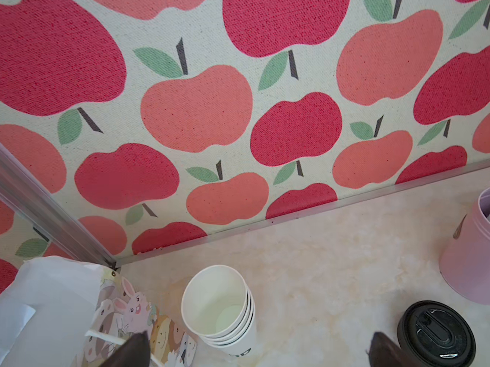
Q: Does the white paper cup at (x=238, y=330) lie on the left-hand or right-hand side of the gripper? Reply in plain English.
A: Relative to the end effector, the white paper cup at (x=238, y=330) falls on the left.
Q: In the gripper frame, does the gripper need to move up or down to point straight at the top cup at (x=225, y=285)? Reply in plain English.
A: In the gripper frame, the vertical direction toward the top cup at (x=225, y=285) is down.
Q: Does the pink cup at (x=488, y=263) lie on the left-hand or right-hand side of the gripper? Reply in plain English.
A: Relative to the end effector, the pink cup at (x=488, y=263) falls on the right.
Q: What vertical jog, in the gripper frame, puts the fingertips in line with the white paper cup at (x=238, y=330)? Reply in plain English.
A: The up/down move of the end effector in its own frame that lines it up with the white paper cup at (x=238, y=330) is 19.9 centimeters down.
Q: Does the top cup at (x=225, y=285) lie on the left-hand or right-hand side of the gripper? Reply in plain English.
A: Relative to the end effector, the top cup at (x=225, y=285) falls on the left.
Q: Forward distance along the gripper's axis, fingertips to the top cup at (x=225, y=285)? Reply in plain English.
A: The axial distance from the jaws to the top cup at (x=225, y=285) is 22.5 centimeters.
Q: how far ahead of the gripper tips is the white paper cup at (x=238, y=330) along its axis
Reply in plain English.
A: The approach depth from the fingertips to the white paper cup at (x=238, y=330) is about 15.9 centimeters.
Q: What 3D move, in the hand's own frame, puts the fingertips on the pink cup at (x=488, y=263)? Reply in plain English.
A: The fingertips will meet the pink cup at (x=488, y=263) after a gripper-frame move of 33.4 centimeters right, 14.9 centimeters down and 21.7 centimeters forward.
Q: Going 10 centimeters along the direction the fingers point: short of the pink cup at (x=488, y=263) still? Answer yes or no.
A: yes
